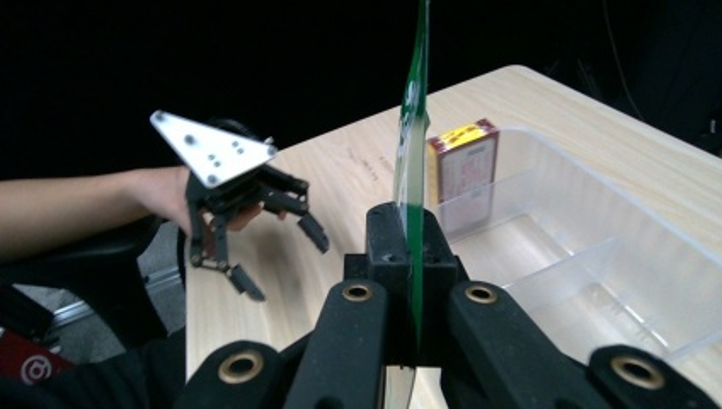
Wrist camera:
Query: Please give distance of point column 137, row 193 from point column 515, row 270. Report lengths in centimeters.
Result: 38.7 cm
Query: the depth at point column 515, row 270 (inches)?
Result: 14.0 in
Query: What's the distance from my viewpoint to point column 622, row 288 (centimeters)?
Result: 31.2 cm
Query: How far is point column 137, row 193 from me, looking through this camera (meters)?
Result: 0.379 m
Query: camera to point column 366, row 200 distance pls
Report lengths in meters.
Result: 0.472 m
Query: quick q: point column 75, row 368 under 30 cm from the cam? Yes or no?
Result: No
